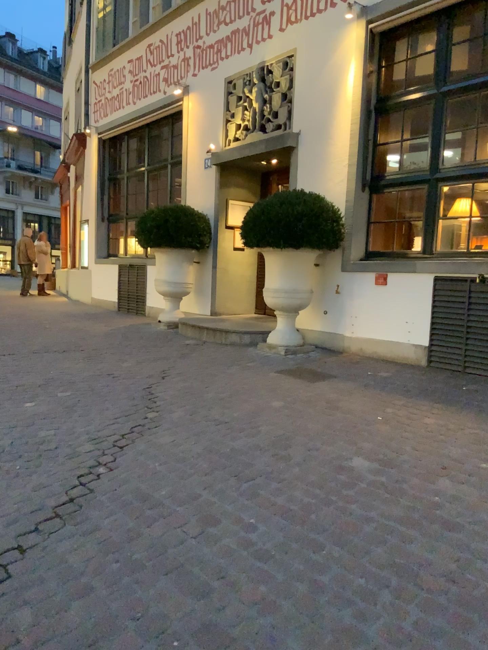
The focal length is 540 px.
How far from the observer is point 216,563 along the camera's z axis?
2055mm

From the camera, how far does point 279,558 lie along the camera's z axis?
6.80 feet

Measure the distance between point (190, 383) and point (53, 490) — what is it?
194 cm

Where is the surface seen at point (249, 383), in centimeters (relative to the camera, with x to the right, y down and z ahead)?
(5, 55, 453)

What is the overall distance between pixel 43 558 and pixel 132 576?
1.33ft

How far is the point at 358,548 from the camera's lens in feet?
6.96

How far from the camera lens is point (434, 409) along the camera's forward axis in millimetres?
3770

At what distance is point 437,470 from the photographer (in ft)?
9.16

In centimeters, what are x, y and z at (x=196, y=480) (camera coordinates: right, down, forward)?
(-24, 83, 277)

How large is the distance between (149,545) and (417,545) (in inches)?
42.0

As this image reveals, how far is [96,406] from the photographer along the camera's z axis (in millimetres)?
3980

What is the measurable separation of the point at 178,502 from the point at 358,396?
1.99m

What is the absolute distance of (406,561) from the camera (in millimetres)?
2031

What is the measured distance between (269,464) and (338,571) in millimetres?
968

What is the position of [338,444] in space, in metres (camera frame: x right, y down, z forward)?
(0.56, 0.74, 3.18)

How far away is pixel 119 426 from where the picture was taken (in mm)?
3568

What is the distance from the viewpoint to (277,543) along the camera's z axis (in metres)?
2.17
